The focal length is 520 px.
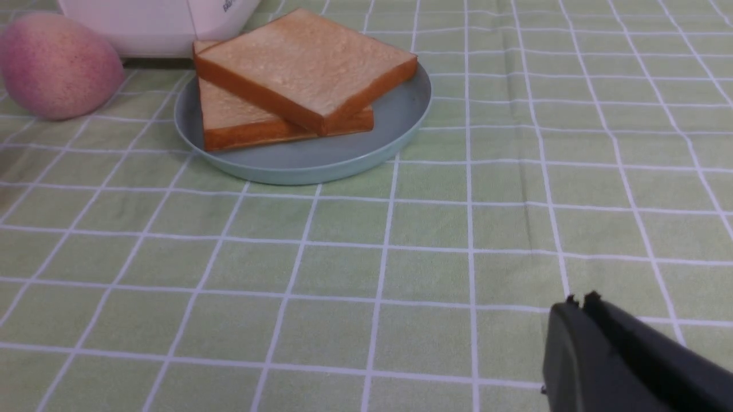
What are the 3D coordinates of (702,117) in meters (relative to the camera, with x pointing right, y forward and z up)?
(0.231, 0.371, 0.070)

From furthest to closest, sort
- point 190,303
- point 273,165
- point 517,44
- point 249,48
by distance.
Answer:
point 517,44
point 249,48
point 273,165
point 190,303

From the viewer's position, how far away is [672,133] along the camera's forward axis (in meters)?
0.36

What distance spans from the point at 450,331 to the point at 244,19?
1.158ft

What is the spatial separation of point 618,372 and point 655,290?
20.5 cm

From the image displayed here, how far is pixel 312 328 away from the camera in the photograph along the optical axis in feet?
0.84

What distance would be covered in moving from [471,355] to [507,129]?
0.614 ft

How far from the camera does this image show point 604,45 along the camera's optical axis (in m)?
0.45

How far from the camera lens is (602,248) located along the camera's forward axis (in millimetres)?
285

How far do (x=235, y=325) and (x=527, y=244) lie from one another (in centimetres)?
16.2

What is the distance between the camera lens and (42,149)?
1.246ft

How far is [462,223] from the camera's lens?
0.30 m

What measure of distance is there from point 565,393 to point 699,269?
233mm

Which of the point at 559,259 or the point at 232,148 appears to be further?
the point at 232,148

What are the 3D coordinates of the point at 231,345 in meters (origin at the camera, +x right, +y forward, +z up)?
(-0.070, 0.251, -0.063)

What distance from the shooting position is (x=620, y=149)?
347 mm

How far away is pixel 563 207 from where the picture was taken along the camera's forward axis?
1.014 feet

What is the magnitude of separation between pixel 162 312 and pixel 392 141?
7.23 inches

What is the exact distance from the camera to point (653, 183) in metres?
0.32

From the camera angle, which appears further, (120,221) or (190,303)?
(120,221)

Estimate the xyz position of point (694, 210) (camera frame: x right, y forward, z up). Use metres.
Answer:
(0.184, 0.303, 0.003)

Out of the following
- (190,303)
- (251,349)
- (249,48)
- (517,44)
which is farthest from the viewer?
(517,44)

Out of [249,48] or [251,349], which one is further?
[249,48]
